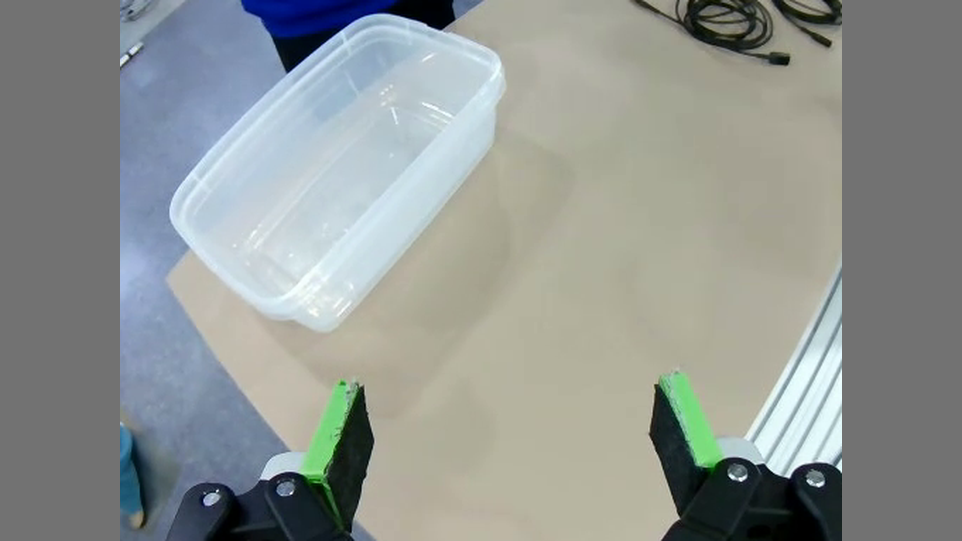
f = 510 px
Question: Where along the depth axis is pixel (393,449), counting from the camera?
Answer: Judging by eye, pixel (393,449) is 43.5 cm from the camera.

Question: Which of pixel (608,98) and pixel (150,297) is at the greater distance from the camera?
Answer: In terms of distance to the camera, between pixel (608,98) and pixel (150,297) the larger belongs to pixel (150,297).

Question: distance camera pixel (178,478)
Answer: Measured from the camera, pixel (178,478) is 132.5 cm away.

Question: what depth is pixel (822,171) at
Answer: Pixel (822,171) has a depth from the camera of 51.1 cm.

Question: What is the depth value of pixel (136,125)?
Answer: The camera is separated from pixel (136,125) by 205.2 cm.

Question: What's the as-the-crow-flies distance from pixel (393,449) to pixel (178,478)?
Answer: As the crow flies, pixel (393,449) to pixel (178,478) is 134.3 cm.

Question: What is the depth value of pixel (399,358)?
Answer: In camera coordinates, pixel (399,358) has a depth of 47.3 cm.

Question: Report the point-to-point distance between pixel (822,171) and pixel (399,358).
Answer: The real-world distance between pixel (822,171) and pixel (399,358) is approximately 52.6 cm.

